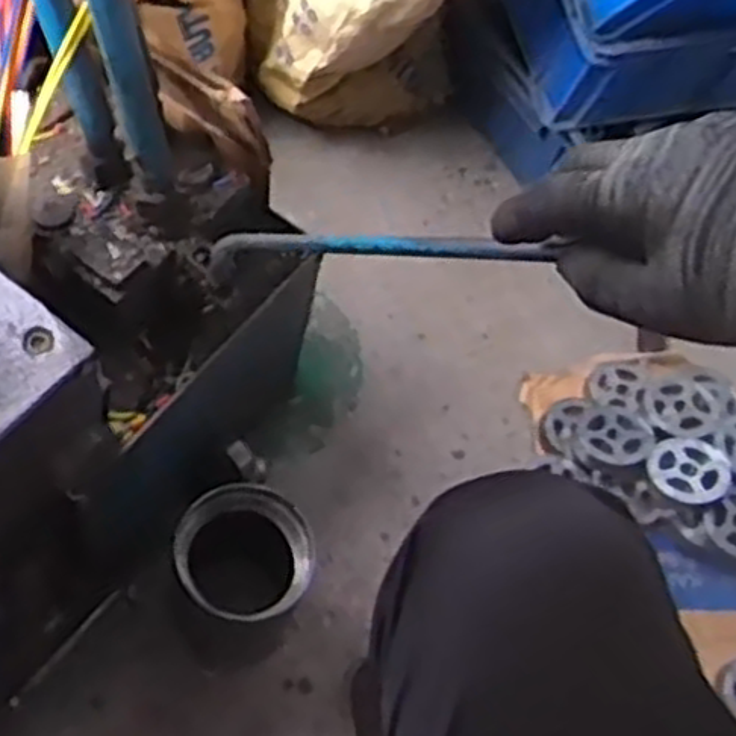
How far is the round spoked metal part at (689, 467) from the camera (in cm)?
104.3
